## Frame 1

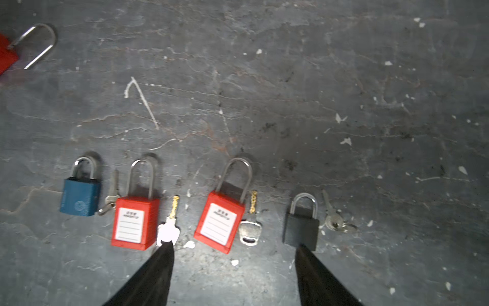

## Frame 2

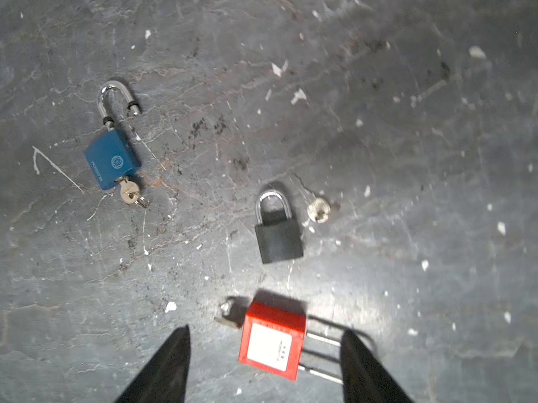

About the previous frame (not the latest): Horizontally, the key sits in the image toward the left.
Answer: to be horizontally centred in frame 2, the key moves right.
